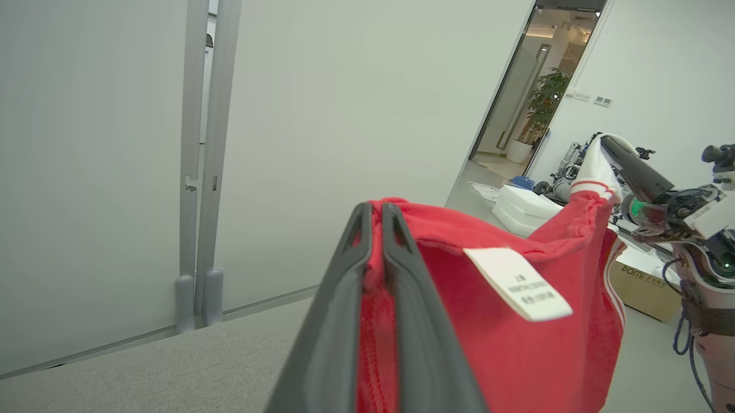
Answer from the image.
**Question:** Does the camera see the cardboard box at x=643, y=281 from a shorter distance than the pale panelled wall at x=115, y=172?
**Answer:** No

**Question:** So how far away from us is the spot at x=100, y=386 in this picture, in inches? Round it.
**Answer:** Roughly 13in

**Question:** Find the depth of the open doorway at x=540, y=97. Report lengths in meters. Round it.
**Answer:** Roughly 3.92m

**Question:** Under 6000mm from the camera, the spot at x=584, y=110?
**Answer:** Yes

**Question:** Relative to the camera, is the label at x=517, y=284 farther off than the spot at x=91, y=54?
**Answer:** No

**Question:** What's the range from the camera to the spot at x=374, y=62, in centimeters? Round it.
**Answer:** Roughly 72cm

